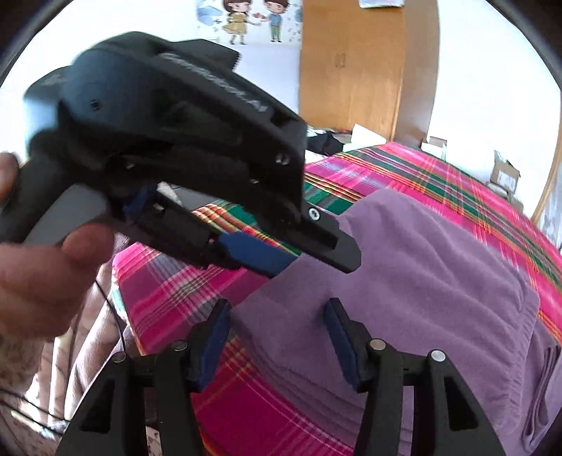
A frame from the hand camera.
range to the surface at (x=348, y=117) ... 42 in
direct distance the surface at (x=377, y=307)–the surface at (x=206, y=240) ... 4 in
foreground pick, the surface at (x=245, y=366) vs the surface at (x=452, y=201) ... The surface at (x=245, y=366)
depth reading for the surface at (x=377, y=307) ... 5 in
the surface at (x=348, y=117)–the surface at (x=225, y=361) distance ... 53 in
